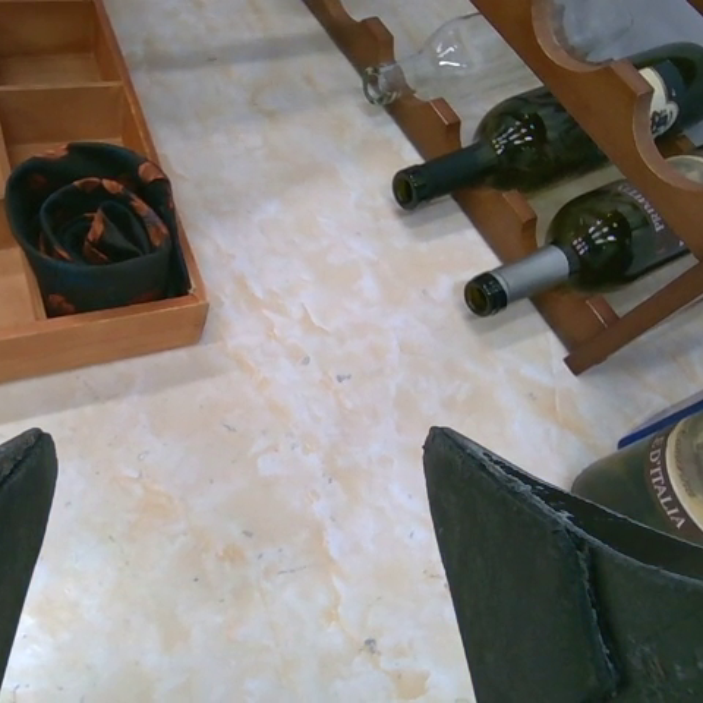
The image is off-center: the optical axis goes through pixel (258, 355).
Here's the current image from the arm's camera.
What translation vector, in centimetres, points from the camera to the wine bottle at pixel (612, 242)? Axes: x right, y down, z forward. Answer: (24.1, -7.7, 42.7)
